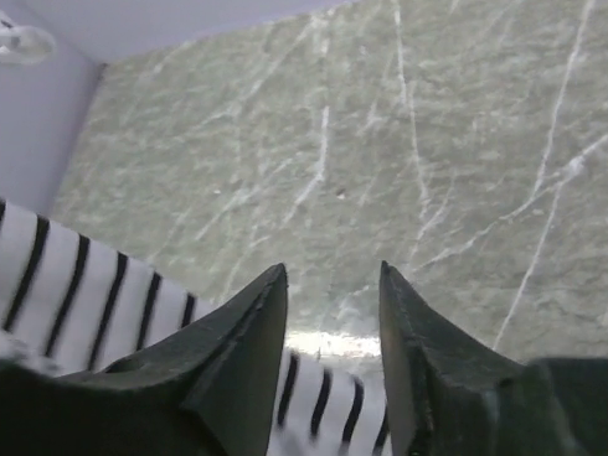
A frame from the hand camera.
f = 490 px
<question>Tell me the depth offset from the point at (561, 191) to the point at (223, 267). Answer in cm. Roughly is fine. Number only.</question>
<answer>16</answer>
<question>Tell me the distance from the viewpoint to the point at (403, 125). Answer in cm. Roughly is fine. Number only.</question>
<answer>52</answer>
<question>Find the distance between the point at (362, 71) and the camera. Answer in cm. Roughly is fine. Number only.</question>
<answer>58</answer>
<question>Please identify which of the point at (542, 378) and the point at (186, 140) is nearest the camera.</question>
<answer>point at (542, 378)</answer>
